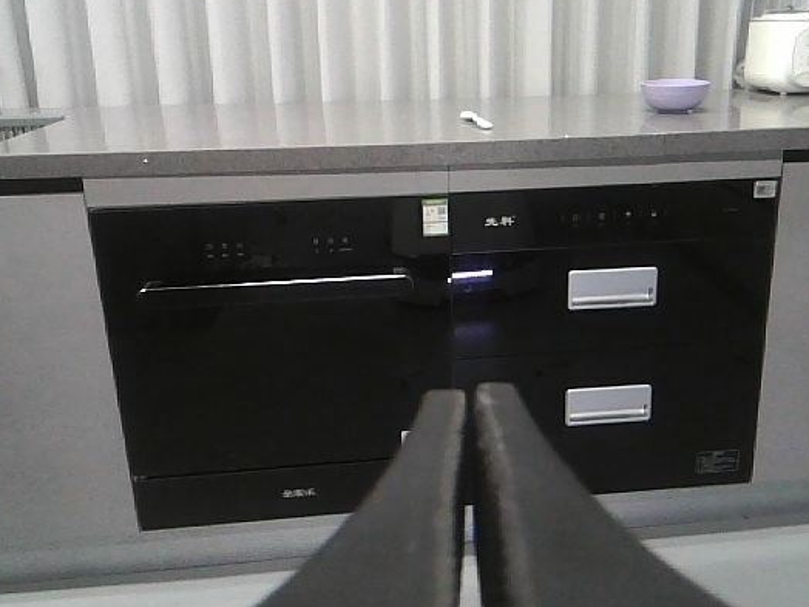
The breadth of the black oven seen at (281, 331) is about 0.57 m.
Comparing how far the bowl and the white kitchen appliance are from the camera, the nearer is the bowl.
